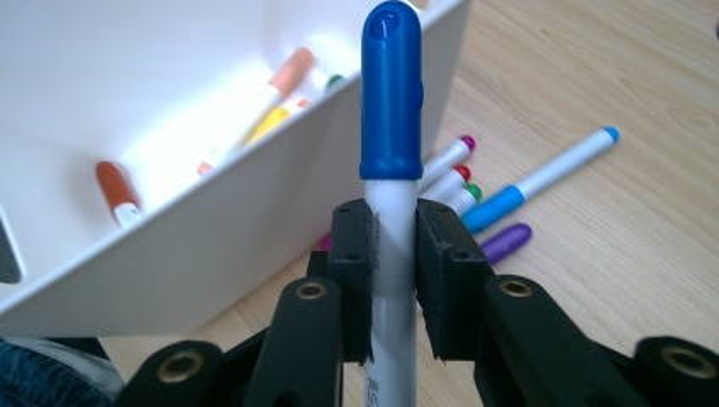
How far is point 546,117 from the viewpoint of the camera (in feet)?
0.928

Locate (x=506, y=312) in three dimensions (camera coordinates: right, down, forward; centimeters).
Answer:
(2.5, 1.8, 6.2)

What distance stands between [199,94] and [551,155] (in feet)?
0.917

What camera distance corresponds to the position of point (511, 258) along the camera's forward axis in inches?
9.72

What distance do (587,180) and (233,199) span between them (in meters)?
0.244

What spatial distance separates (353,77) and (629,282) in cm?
22.6

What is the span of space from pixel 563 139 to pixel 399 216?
24.0 centimetres

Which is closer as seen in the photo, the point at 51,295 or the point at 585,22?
the point at 51,295

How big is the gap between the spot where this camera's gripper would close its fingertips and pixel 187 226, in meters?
0.077

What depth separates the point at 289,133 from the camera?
132 millimetres

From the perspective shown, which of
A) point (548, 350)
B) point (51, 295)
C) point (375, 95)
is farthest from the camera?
point (51, 295)

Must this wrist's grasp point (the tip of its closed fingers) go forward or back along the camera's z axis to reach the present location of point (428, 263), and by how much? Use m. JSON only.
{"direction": "back", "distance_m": 0.030}

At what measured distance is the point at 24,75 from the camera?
0.729 ft

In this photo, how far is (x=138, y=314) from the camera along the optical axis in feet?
0.563

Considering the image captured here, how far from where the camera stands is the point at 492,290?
68 mm

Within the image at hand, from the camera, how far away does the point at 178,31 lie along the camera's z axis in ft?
0.852

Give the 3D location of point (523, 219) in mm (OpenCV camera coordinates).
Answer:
(114, 11, 256)

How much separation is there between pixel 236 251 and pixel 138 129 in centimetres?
17.4

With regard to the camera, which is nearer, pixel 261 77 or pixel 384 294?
pixel 384 294

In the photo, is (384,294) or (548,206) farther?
(548,206)

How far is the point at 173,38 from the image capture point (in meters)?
0.261

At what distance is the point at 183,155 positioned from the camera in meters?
0.290

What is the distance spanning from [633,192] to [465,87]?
0.470 ft

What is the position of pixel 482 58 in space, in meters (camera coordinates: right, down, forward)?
(0.104, -0.121, 0.308)

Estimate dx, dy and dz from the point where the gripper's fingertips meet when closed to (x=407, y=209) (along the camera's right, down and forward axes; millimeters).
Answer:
(3, -5, -22)

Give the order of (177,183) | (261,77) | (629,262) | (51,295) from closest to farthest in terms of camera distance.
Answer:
(51,295) → (629,262) → (177,183) → (261,77)

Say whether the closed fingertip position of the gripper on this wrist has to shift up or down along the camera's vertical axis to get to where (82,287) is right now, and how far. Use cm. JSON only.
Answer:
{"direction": "down", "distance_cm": 2.2}
